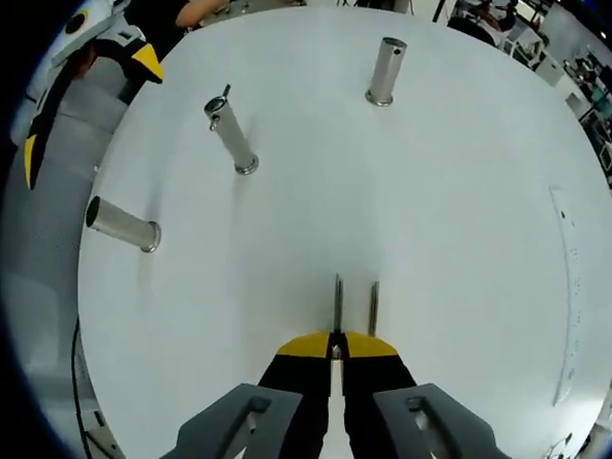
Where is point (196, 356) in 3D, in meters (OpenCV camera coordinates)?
(-0.076, 0.084, 0.117)

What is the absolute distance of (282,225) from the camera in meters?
0.14

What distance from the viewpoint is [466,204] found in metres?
0.13

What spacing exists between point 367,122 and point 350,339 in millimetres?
158

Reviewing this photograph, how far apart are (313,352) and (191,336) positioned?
91 mm

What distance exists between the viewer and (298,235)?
0.14 meters

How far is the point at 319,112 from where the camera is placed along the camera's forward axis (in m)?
0.17

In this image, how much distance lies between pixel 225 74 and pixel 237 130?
0.515 feet

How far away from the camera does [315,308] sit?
0.402 feet

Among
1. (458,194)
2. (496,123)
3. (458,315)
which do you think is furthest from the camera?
(496,123)

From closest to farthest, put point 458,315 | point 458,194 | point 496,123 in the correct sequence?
1. point 458,315
2. point 458,194
3. point 496,123

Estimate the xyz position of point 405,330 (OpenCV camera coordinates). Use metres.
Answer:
(0.060, 0.062, 0.114)

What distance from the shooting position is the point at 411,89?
172 mm

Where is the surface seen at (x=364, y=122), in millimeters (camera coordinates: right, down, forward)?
(46, -88, 159)

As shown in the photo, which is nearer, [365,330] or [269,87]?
[365,330]

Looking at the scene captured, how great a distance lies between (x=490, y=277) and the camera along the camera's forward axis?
0.12 metres

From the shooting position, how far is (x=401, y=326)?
0.12 m

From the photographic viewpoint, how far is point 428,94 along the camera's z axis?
17.0 cm

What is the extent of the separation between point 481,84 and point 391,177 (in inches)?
10.01

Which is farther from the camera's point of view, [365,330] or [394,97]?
[394,97]

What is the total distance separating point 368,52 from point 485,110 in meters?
0.16

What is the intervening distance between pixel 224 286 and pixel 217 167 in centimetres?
8.9

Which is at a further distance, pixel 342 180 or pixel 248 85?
pixel 248 85
